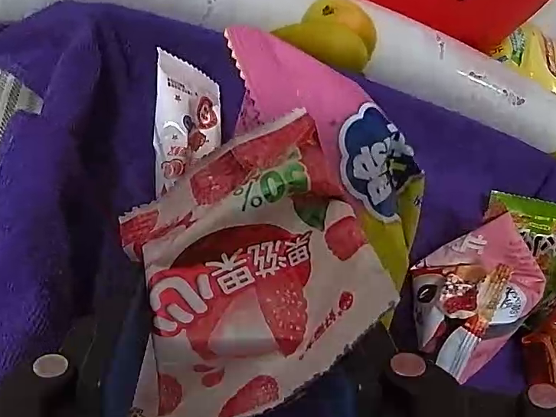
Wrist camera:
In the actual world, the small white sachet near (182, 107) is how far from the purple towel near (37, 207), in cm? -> approximately 5.3 cm
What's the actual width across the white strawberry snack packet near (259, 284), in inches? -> approximately 2.0 in
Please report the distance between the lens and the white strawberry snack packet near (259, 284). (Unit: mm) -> approximately 102 mm
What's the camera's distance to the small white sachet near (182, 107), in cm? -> approximately 14.3 cm
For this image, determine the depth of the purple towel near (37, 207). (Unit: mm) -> approximately 131 mm
